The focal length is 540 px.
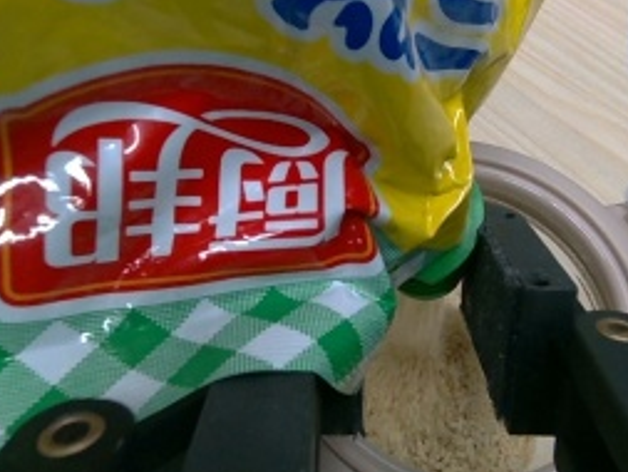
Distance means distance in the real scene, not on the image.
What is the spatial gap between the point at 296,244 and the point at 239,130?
0.016 m

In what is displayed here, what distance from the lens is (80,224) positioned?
6.2 centimetres

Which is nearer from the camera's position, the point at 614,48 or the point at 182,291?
the point at 182,291

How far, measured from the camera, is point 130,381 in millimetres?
66

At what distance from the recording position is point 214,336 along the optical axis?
2.68 inches

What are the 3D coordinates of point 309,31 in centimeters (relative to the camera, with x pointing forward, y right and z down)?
(6.0, 0.0, -2.3)

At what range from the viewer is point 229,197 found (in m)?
0.067

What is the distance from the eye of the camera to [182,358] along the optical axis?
67 mm

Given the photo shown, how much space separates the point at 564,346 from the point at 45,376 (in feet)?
0.207

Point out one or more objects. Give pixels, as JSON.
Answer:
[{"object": "jar", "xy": [450, 393]}]

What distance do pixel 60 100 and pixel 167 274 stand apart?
22 mm

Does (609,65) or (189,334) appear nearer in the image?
(189,334)

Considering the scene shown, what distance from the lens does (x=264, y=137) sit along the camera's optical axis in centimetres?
6.7

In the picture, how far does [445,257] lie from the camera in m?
0.084

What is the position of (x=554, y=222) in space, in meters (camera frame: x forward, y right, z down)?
(0.111, 0.052, -0.003)

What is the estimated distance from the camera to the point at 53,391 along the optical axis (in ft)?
0.211

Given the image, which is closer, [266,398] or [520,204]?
[266,398]

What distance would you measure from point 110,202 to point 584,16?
0.289 metres
